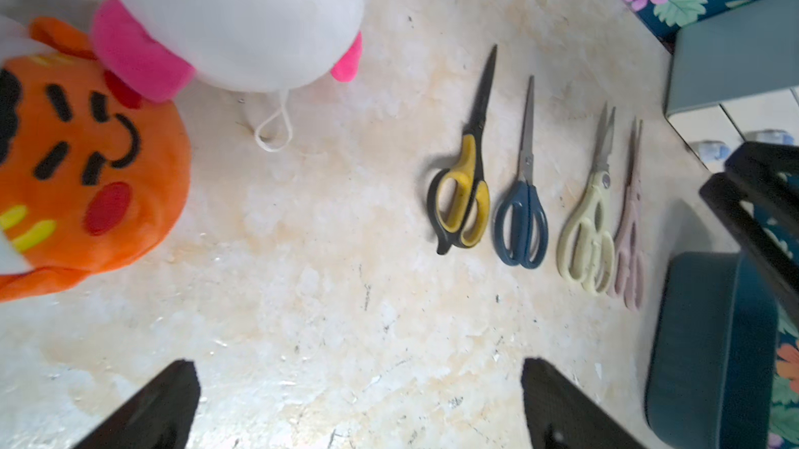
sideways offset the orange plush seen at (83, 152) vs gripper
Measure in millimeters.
left by 99 millimeters
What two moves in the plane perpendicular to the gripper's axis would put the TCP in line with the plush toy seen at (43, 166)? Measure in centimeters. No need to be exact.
left by 11 centimeters, up by 4 centimeters
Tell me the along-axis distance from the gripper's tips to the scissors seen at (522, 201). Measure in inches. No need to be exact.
8 inches
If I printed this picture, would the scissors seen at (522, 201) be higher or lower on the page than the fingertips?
higher
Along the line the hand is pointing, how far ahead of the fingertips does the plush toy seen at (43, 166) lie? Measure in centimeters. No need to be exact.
4 centimeters
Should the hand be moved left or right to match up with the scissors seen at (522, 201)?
right
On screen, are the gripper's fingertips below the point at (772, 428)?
no
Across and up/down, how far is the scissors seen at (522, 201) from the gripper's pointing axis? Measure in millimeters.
right by 139 millimeters, down by 62 millimeters
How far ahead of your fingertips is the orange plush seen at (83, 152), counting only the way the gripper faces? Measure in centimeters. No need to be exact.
5 centimeters
